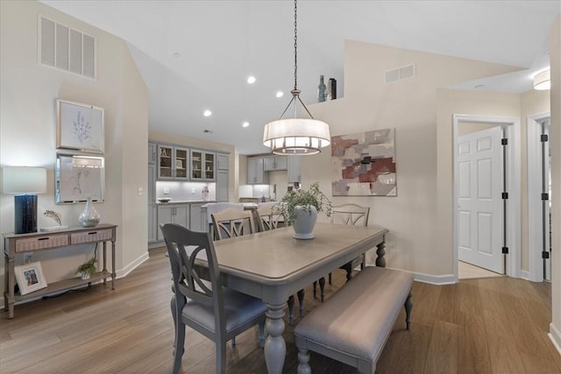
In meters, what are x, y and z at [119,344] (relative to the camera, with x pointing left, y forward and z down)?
(1.22, 2.03, 1.20)

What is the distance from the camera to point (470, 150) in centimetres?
399

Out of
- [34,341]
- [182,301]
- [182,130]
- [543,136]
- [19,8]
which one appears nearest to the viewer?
[182,301]

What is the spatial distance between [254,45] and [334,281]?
365 centimetres

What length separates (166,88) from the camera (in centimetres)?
481

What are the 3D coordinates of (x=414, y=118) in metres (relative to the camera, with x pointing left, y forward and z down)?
(-1.65, 3.31, -0.84)

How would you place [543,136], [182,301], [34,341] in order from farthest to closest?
[543,136]
[34,341]
[182,301]

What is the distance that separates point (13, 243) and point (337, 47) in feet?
15.0

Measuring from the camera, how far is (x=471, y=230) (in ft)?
13.0

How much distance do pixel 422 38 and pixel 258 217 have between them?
2646mm

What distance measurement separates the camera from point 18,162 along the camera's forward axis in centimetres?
269

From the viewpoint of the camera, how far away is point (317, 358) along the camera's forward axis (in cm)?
186

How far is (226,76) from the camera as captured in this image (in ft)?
15.9

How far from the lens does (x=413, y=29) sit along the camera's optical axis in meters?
2.83

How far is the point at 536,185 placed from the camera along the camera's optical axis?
10.6 feet

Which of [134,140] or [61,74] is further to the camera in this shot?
[134,140]

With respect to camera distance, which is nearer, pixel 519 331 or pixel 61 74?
pixel 519 331

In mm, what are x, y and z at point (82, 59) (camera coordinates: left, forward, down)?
(2321, 3145, -1493)

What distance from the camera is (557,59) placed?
1.95 meters

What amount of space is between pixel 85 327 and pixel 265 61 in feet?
14.1

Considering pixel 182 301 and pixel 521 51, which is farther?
pixel 521 51

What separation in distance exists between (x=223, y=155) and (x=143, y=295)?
200 inches

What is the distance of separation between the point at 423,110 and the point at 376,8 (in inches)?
50.6
